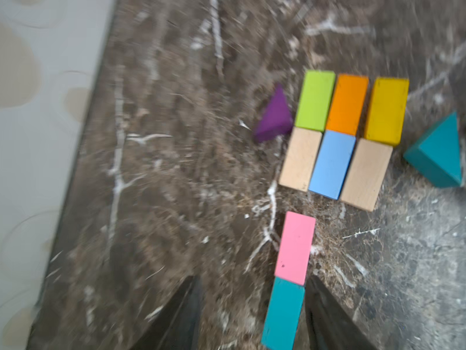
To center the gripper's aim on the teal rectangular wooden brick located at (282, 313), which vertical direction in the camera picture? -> down
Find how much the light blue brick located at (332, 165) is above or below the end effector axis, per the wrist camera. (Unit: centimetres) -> up 0.8
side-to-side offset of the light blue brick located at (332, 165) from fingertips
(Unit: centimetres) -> right 8.0
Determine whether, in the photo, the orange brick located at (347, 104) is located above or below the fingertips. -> above
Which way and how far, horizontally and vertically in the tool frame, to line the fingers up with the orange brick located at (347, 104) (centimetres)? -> right 9.7; up 5.8
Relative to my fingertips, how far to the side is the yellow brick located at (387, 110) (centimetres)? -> right 13.1
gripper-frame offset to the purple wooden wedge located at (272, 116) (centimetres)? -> right 2.2; up 4.7; forward 14.3
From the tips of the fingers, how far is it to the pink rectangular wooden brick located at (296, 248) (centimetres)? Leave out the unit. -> 10.6
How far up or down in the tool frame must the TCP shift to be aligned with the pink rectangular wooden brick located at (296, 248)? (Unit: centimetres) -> down 5.8
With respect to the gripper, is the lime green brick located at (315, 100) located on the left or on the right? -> right
